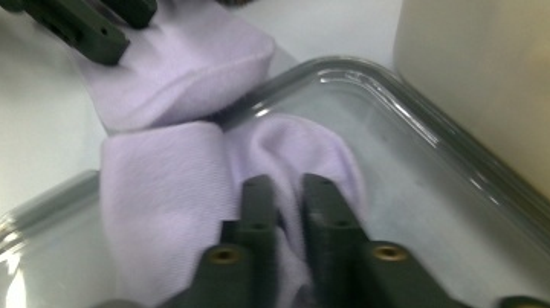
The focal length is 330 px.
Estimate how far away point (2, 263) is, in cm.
12.4
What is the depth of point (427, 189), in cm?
11.8
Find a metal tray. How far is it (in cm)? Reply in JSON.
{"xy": [494, 240], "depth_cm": 10.7}
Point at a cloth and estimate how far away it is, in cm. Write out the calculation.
Pixel: (194, 61)
Edges: (98, 111), (243, 22)
Size in pixels = sqrt((243 - 98)**2 + (111 - 22)**2) = 170 px
Physical size ~ 8.1 cm
Depth = focal length * physical size / size in pixels = 330 * 8.1 / 170 = 15.7 cm
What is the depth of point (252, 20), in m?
0.171
